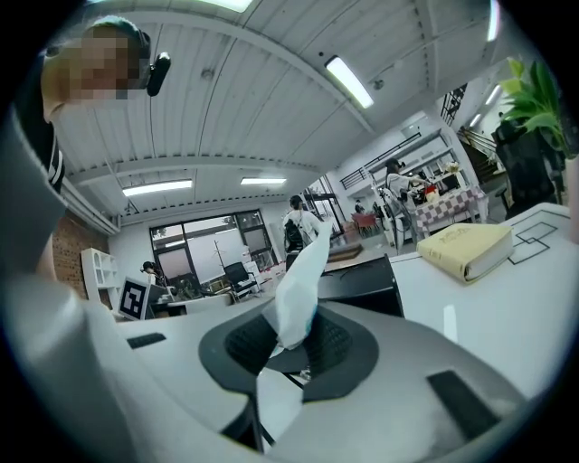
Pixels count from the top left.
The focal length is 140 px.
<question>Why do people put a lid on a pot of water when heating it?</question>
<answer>A lid keeps the heat in, so the water boils sooner.</answer>
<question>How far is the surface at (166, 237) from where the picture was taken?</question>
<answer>The z-distance from the camera to the surface at (166, 237) is 3.08 m.</answer>
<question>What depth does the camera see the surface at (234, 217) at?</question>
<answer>The depth at the surface at (234, 217) is 4.41 m.</answer>
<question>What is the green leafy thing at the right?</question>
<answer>A plant</answer>
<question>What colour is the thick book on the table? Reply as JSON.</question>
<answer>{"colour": "yellow"}</answer>
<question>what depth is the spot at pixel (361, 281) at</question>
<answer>The z-distance from the camera to the spot at pixel (361, 281) is 0.23 m.</answer>
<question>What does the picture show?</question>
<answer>A fisheye view from a gripper holding a white tissue-like piece above a white table, with a book nearby and people in a large room behind.</answer>
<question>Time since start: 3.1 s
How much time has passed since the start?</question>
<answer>3.1 seconds have passed since the start.</answer>
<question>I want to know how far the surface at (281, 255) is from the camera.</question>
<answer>Measured from the camera, the surface at (281, 255) is 4.63 m away.</answer>
